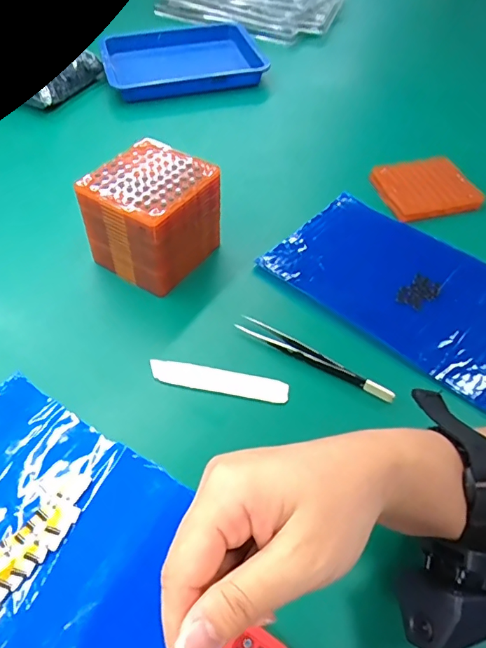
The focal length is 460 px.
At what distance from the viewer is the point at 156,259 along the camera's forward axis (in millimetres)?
362

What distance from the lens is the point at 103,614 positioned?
0.813 ft

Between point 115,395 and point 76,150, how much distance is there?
35.4cm

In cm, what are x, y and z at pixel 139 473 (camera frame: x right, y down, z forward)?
(-6.8, 9.7, 29.6)

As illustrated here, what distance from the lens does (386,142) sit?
2.582 feet

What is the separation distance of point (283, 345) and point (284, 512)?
0.612 ft

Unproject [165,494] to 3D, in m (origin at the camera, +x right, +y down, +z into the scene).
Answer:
(-0.049, 0.108, 0.288)

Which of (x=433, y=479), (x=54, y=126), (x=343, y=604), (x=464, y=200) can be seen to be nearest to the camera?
(x=433, y=479)

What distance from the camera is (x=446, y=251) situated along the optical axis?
16.78 inches

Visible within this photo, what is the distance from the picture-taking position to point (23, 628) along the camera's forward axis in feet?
0.801

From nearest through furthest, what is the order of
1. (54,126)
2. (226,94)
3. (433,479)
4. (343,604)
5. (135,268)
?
(433,479), (343,604), (135,268), (54,126), (226,94)

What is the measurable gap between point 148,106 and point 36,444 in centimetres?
48.2

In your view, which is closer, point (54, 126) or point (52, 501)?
point (52, 501)

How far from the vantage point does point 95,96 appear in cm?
61.2

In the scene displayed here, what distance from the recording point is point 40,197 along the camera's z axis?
47.5 cm

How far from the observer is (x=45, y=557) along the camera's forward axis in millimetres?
262

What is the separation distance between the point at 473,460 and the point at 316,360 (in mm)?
142

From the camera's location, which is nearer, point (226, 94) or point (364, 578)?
point (364, 578)

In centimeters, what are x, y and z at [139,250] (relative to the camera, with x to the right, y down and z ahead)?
(-8.3, -5.8, 36.5)

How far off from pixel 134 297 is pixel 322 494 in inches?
10.40

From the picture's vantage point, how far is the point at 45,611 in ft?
0.819

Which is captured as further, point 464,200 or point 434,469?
point 464,200

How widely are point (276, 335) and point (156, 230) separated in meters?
0.121
